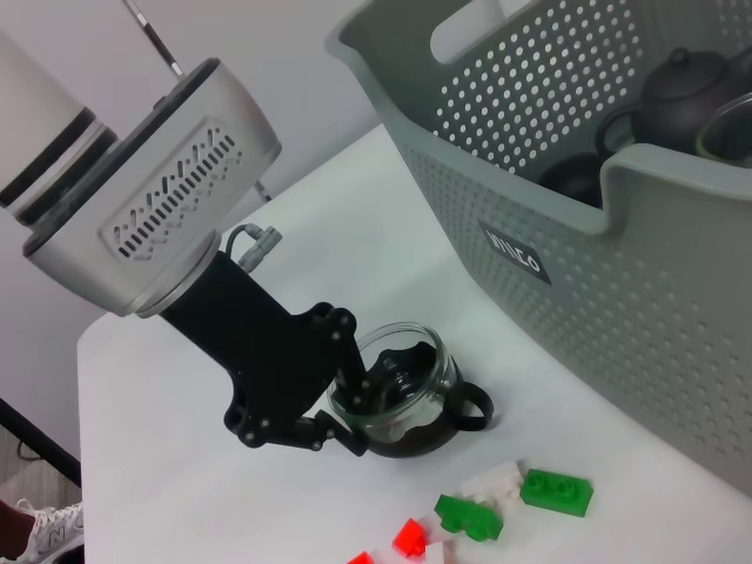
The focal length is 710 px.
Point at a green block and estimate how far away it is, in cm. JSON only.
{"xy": [546, 490], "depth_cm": 34.8}
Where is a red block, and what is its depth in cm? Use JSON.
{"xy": [408, 543], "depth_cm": 36.2}
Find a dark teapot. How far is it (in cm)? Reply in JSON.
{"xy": [683, 93], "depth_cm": 46.5}
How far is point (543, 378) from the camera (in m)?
0.41
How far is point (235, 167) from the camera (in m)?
0.28
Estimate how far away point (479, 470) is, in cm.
38.8
